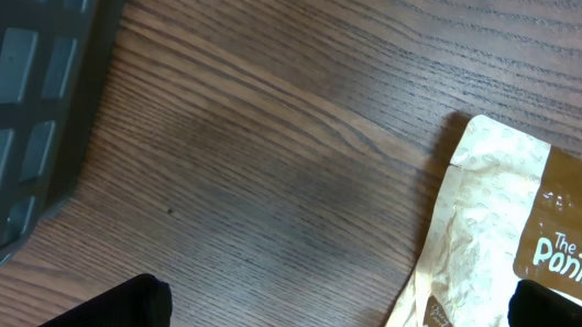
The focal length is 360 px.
(1) Work out how far left or right the brown pouch is from the claw. (Unit: centimeters) Format: JSON Count right as positive.
Solution: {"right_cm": 10.0}
(2) Tell me how much farther the gripper must advance to line up with the brown pouch. (Unit: centimeters) Format: JSON
Solution: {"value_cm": 7.4}
